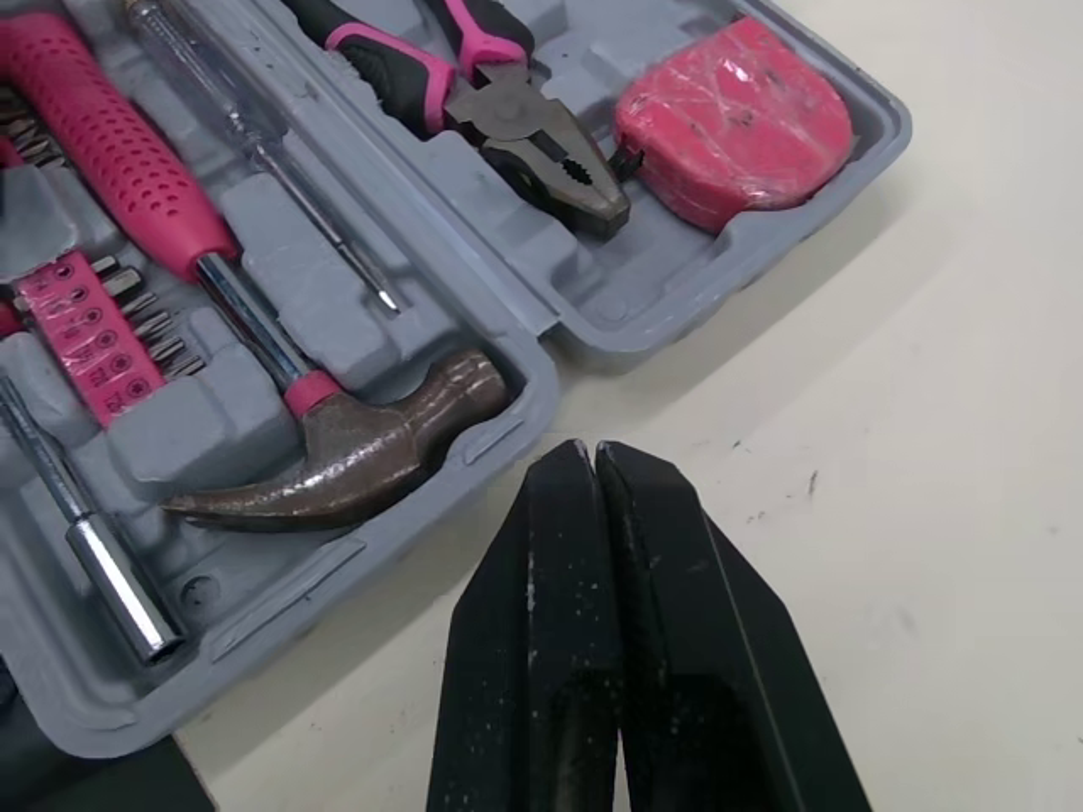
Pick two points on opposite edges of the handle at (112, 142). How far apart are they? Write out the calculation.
Real span ~ 2.1 cm
Edge pixels: (80, 170), (141, 119)
Span in pixels = sqrt((141 - 80)**2 + (170 - 119)**2) = 80 px
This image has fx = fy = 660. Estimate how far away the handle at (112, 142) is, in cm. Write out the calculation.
Depth = focal length * real span / span in pixels = 660 * 2.1 / 80 = 17.3 cm
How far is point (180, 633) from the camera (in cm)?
13.1
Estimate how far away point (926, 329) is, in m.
0.181
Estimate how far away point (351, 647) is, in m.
0.146
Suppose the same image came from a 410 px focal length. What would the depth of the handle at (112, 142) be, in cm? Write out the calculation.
Depth = focal length * real span / span in pixels = 410 * 2.1 / 80 = 10.8 cm
